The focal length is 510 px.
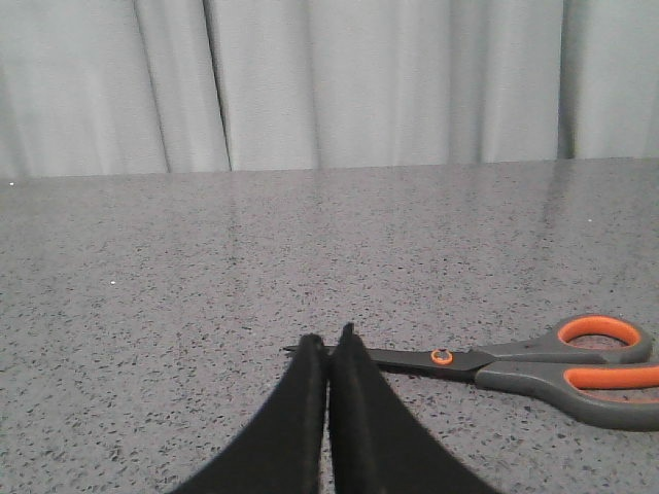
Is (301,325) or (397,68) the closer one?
(301,325)

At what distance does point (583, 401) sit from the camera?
219mm

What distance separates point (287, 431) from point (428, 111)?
53.9cm

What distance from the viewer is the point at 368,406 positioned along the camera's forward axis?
8.3 cm

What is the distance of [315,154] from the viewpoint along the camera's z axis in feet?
1.967

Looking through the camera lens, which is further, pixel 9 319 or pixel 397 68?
pixel 397 68

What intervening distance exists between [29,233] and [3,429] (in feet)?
0.848

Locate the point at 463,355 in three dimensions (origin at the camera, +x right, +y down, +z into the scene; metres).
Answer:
(0.066, 0.064, 0.252)

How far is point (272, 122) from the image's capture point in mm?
570

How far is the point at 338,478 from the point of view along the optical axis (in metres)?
0.099

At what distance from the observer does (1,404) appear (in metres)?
0.240

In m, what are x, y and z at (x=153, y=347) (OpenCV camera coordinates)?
(-0.096, 0.066, 0.278)

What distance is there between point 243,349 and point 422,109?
1.277 ft

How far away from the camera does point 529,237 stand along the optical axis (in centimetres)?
40.3

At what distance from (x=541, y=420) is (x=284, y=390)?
17.8 centimetres

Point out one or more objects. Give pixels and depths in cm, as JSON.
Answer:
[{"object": "scissors", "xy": [515, 365], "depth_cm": 24.1}]

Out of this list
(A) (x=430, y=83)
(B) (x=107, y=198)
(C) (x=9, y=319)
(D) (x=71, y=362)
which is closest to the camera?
(D) (x=71, y=362)

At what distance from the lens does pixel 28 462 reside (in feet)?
0.682
